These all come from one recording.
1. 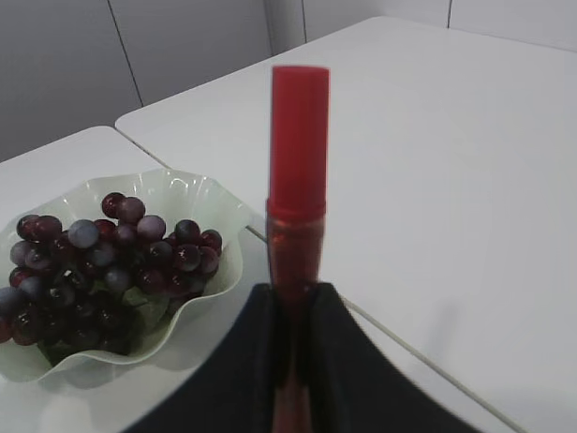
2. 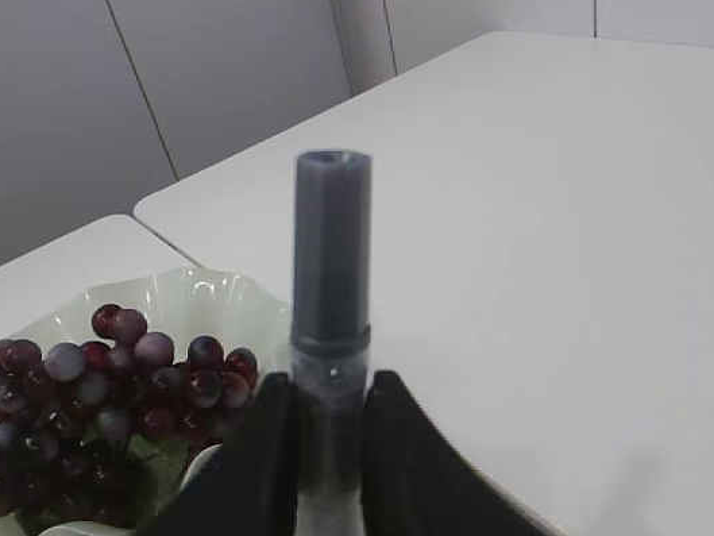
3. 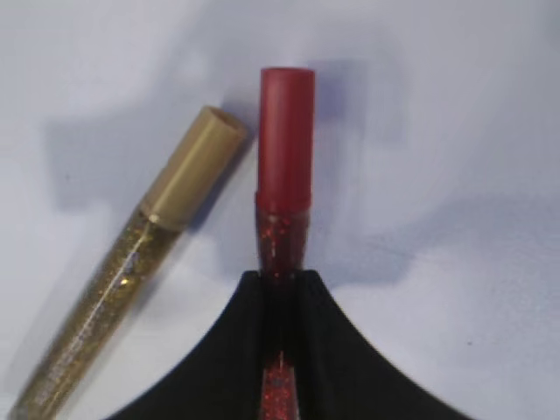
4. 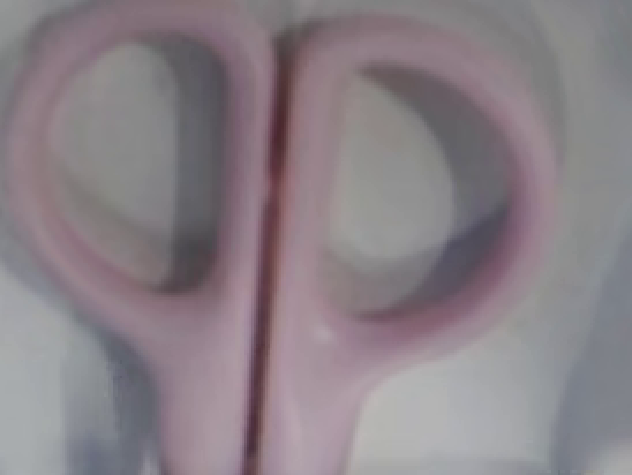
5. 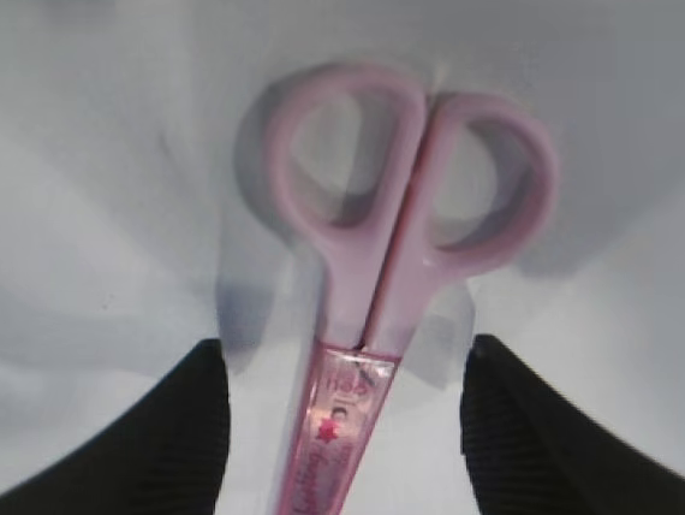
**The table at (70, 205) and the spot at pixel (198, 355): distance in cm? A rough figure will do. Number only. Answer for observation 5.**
4

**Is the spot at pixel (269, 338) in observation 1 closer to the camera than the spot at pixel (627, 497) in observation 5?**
No

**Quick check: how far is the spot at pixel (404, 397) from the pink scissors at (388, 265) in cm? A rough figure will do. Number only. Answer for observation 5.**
4

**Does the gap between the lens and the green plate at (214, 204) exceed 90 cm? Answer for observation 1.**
No

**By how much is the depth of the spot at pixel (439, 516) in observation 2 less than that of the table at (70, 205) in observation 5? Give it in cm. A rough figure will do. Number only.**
3

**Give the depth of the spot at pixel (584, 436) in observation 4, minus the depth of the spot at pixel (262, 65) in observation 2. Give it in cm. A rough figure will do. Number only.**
-106

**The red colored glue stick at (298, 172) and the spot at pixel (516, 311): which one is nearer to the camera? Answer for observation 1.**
red colored glue stick at (298, 172)

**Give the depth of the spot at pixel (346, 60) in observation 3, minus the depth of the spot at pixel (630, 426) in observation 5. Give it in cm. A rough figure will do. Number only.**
-3

